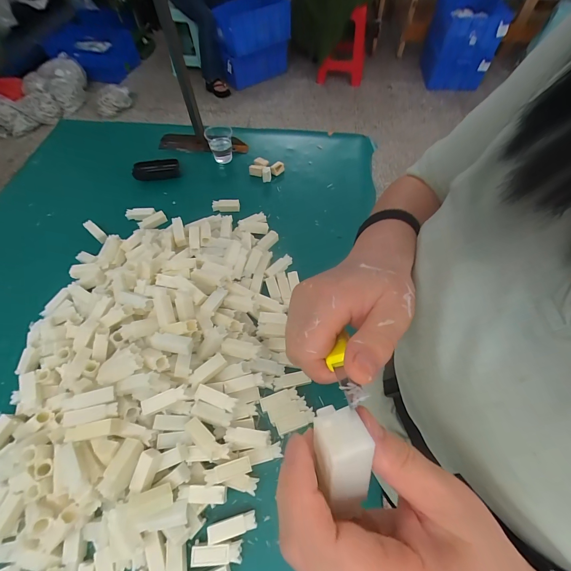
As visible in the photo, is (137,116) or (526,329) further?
(137,116)

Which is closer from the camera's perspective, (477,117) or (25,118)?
(477,117)

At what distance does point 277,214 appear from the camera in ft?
2.179

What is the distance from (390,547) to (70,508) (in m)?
0.439

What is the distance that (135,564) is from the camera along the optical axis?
36.2 cm

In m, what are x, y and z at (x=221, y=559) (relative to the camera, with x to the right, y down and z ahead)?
(-0.080, 0.340, 0.361)

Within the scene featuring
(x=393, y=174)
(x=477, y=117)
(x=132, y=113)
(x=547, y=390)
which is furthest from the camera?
(x=132, y=113)

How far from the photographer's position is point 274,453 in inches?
16.53

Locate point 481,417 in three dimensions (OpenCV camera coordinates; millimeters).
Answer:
(108, 73, 161)

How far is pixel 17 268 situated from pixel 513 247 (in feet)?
2.907

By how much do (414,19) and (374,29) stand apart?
0.881 feet

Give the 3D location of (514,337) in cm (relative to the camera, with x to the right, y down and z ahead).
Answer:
(13.0, 3.0, 16.4)

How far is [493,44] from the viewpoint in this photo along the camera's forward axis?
1.742 m

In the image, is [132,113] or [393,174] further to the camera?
[132,113]

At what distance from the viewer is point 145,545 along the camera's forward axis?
36.8 cm

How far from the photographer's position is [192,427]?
407 mm

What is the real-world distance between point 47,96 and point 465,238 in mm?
2684

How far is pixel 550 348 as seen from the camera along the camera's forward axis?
0.151m

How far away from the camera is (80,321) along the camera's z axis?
497 mm

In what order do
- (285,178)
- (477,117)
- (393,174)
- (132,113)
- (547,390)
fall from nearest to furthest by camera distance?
(547,390) → (477,117) → (285,178) → (393,174) → (132,113)

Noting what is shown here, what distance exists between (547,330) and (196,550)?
0.455 metres

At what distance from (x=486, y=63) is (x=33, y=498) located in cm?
268.6

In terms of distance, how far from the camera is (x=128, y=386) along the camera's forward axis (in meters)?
0.413
